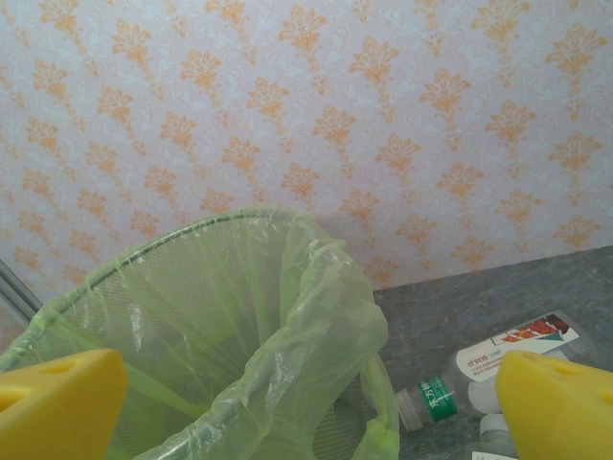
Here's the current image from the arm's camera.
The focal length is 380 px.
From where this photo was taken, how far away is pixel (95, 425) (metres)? 0.082
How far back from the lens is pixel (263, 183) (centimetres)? 56.0
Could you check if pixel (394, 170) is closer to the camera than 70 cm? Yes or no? yes
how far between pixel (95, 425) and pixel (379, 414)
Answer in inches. 9.4
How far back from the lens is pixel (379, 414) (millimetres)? 276
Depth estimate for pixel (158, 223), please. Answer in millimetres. 627
